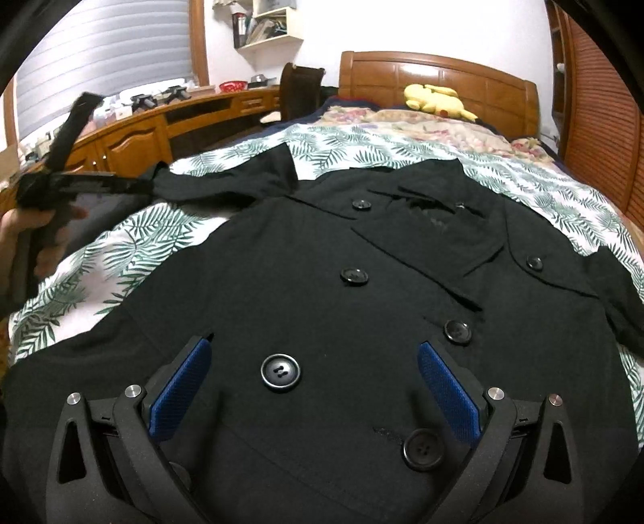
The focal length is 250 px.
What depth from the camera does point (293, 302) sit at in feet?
0.602

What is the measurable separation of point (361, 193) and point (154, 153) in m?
1.110

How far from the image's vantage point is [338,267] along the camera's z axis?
0.215 meters

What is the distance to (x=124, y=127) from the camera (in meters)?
0.721

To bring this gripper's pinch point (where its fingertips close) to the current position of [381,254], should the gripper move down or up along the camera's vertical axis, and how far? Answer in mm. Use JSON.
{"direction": "up", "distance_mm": 48}

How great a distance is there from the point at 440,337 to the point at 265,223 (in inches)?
8.05

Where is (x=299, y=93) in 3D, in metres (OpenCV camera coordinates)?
(-0.082, -0.956, 1.126)

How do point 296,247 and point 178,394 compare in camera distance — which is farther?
point 296,247

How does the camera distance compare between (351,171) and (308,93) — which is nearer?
(351,171)

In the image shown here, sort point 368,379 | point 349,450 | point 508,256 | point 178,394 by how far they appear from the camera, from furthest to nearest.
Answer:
point 508,256
point 368,379
point 349,450
point 178,394

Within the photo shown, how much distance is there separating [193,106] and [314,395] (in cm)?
151.1

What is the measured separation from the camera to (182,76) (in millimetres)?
1203

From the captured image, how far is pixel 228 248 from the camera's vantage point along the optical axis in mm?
234

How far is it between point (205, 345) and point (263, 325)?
6.5 centimetres

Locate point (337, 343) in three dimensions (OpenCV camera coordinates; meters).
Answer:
(0.015, 0.049, 0.154)

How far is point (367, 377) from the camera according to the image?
0.435 feet

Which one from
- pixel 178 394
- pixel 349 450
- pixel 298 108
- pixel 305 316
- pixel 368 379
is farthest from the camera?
pixel 298 108

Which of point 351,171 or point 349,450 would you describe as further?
point 351,171

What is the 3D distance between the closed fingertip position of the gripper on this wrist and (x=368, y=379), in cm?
4.2

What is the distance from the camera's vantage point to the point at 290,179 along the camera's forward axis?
332mm

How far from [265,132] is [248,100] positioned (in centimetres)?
78.5

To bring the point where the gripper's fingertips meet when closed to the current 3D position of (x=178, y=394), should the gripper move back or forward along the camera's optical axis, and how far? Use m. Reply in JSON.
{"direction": "back", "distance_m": 0.057}

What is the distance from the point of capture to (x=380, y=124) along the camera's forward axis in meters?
1.012

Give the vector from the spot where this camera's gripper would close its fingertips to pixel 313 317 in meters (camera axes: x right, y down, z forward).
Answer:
(-0.002, -0.001, 0.043)

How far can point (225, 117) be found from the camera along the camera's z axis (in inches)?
48.91

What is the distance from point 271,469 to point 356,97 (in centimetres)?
190.4

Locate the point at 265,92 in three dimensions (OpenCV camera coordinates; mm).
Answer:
(-353, -1265, 1451)
